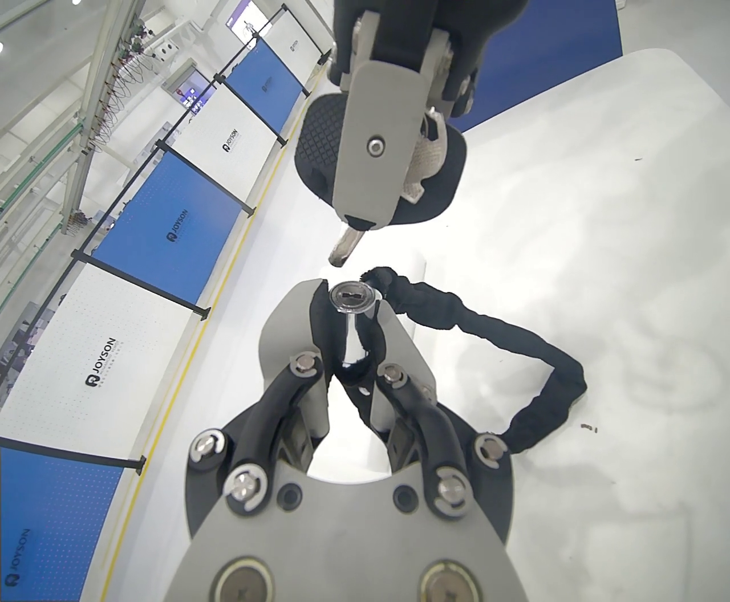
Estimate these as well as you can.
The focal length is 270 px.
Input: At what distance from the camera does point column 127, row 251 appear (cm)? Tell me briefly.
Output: Roughly 237cm.
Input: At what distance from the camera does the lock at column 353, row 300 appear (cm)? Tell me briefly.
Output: Roughly 11cm.
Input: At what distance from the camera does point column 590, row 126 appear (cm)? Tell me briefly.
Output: Roughly 34cm.
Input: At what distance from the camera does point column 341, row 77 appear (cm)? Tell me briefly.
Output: Roughly 8cm.
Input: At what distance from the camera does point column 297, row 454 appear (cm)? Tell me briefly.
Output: Roughly 8cm.
